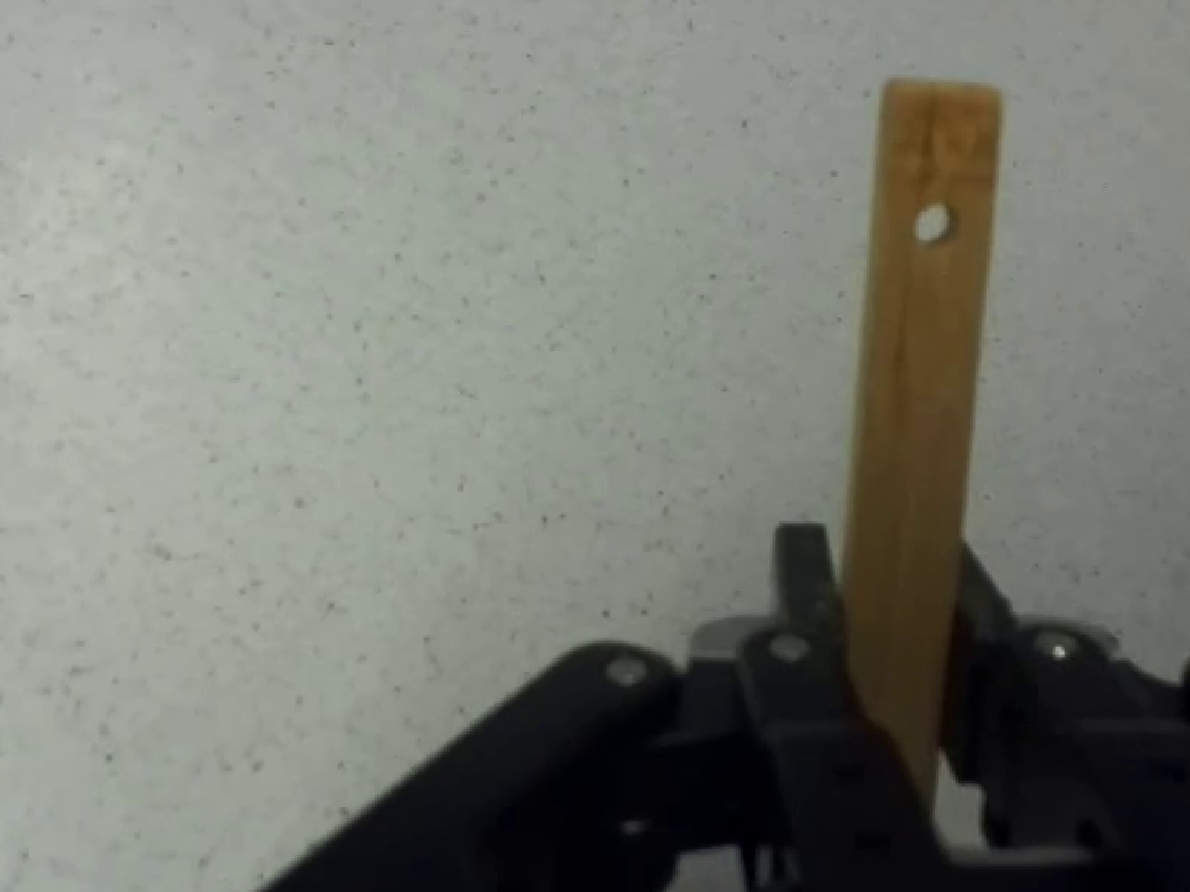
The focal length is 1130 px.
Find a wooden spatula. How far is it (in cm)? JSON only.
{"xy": [921, 345], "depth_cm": 13.0}
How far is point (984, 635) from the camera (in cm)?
13.5
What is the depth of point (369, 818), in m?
0.10
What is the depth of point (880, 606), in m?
0.14
